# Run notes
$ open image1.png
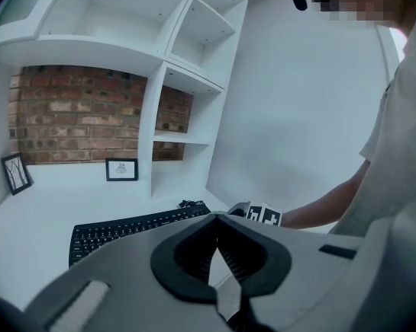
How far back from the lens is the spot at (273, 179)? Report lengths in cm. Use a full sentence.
The spot at (273, 179) appears at a camera distance of 61.1 centimeters.

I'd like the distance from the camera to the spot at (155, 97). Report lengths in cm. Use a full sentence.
Relative to the camera, the spot at (155, 97) sits at a depth of 31.6 centimeters.

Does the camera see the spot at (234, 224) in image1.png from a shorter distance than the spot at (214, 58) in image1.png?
Yep.

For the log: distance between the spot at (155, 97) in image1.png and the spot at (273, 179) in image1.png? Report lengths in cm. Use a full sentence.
The 3D distance between the spot at (155, 97) in image1.png and the spot at (273, 179) in image1.png comes to 69.1 centimeters.

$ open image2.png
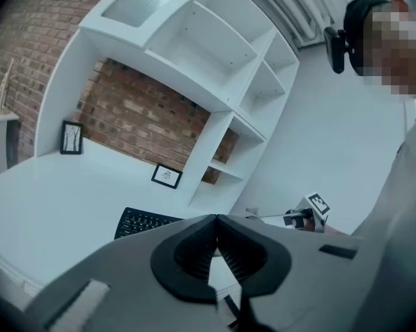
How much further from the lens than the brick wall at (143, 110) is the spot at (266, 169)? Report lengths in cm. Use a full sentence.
Taking the brick wall at (143, 110) as the reference, the spot at (266, 169) is farther away by 27.3 centimeters.

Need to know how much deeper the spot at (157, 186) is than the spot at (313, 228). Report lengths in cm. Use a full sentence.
In this image, the spot at (157, 186) is behind the spot at (313, 228) by roughly 44.7 centimeters.

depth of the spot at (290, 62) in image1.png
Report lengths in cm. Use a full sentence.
By my estimate, the spot at (290, 62) in image1.png is 42.6 centimeters from the camera.

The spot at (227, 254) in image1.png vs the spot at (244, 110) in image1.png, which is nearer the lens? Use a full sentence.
Looking at the spot at (227, 254) in image1.png and the spot at (244, 110) in image1.png, the camera sits closer to the spot at (227, 254) in image1.png.

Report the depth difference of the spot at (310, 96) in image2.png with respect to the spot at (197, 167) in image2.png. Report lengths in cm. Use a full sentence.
The depth gap between the spot at (197, 167) in image2.png and the farther spot at (310, 96) in image2.png is 8.5 centimeters.

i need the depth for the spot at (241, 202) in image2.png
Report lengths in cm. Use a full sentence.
Along the camera's viewing axis, the spot at (241, 202) in image2.png is 94.3 centimeters out.

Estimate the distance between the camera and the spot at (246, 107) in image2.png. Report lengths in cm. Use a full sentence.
The spot at (246, 107) in image2.png sits 73.9 centimeters from the camera.

